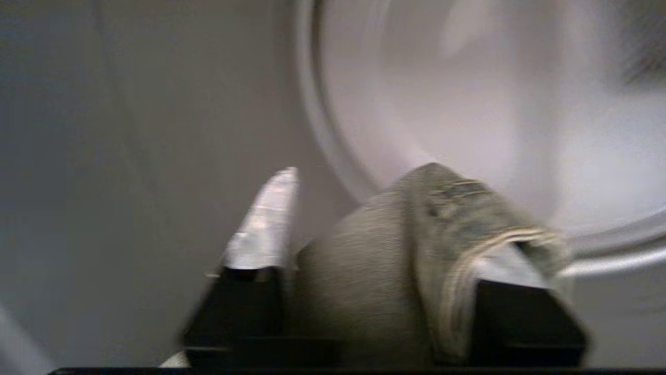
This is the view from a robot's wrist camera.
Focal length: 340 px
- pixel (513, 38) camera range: 12.4 in
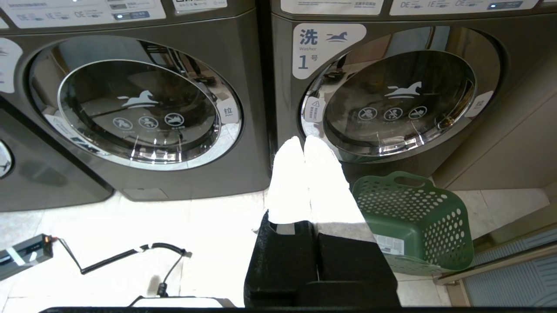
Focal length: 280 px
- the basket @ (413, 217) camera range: 46.0 in
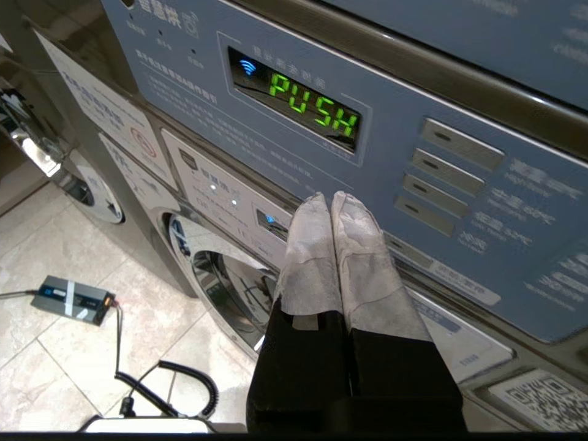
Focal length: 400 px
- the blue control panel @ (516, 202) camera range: 5.2 in
